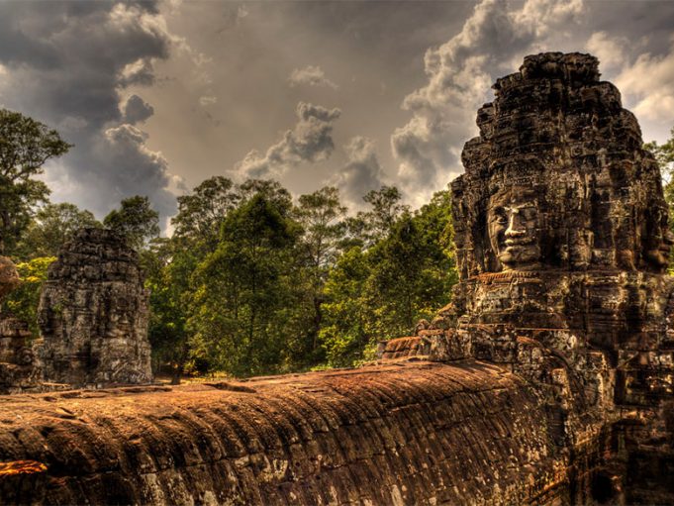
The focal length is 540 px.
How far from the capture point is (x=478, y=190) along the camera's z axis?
9604 millimetres

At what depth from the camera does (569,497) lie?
5710 millimetres

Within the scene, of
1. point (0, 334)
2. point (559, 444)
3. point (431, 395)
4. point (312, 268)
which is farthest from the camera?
point (312, 268)

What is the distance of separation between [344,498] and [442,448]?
1.30 meters

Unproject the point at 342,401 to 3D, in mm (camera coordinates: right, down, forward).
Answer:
(45, 1114, 4027)

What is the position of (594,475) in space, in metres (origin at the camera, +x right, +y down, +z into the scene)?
(3.10, 2.69, 6.41)

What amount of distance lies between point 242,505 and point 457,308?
22.7ft

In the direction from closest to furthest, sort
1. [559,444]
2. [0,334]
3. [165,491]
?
[165,491], [559,444], [0,334]

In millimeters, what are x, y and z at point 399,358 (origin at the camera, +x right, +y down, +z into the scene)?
(855, 1451, 7339)

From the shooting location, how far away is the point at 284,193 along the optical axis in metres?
33.7

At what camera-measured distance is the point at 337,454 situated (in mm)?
3569

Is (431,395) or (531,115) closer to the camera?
(431,395)

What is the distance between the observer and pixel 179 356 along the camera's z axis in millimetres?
27678

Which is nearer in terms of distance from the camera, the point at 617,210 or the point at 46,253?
the point at 617,210

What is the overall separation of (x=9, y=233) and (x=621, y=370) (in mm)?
26877

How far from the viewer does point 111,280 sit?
1341 cm

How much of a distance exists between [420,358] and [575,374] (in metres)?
1.95

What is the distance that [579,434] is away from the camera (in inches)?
239

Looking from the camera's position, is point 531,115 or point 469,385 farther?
point 531,115

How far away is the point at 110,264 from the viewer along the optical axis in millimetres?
13420

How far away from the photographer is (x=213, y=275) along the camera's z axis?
18.8 metres

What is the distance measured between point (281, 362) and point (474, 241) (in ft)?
39.6

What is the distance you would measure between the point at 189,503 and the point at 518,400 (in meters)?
4.15
